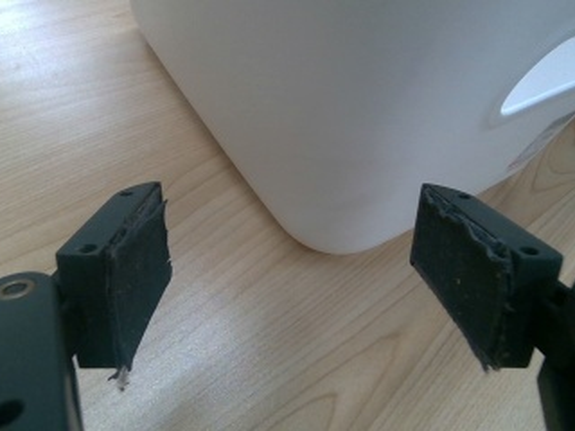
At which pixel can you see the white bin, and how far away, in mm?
(353, 99), 108mm
